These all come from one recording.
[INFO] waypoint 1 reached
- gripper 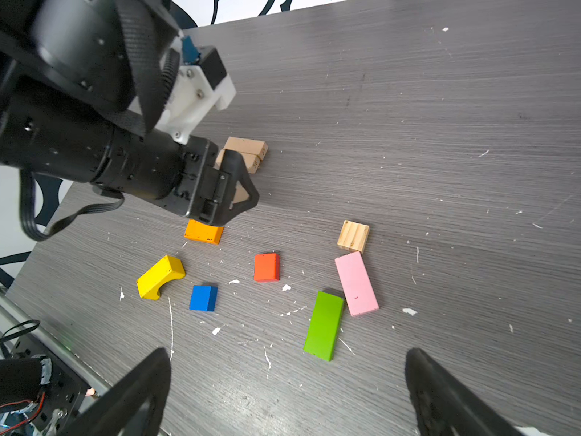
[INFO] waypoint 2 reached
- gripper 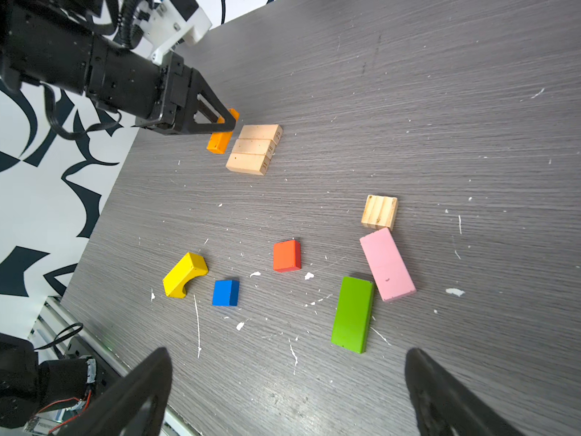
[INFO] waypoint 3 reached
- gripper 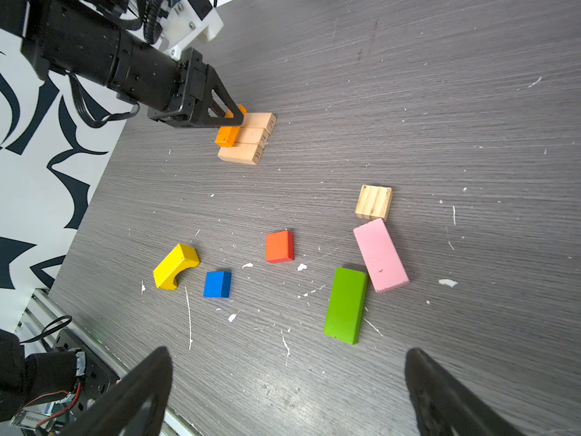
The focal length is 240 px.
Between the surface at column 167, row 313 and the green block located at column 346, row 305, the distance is 26 cm.
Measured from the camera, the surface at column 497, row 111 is 23 cm away.
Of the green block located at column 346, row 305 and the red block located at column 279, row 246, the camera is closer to the green block.
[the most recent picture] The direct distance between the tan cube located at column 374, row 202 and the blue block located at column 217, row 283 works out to 20 cm.
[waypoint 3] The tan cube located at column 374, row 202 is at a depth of 24 cm.
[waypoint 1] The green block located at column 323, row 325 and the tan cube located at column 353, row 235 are 10 cm apart.
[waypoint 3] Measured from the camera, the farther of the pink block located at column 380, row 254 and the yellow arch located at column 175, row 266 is the yellow arch.
